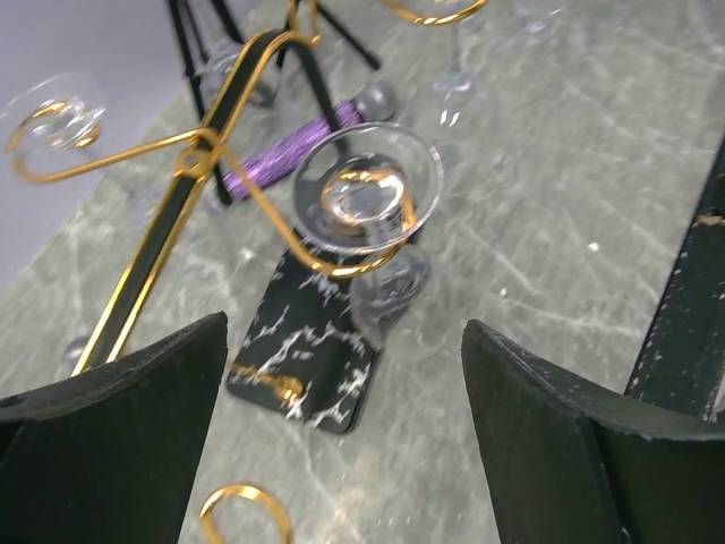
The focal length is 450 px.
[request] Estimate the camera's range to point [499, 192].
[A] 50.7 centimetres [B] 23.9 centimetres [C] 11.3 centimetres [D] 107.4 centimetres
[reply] [A] 50.7 centimetres
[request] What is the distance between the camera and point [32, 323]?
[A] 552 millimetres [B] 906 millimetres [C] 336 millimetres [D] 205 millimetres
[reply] [A] 552 millimetres
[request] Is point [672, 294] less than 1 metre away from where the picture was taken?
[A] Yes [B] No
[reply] [A] Yes
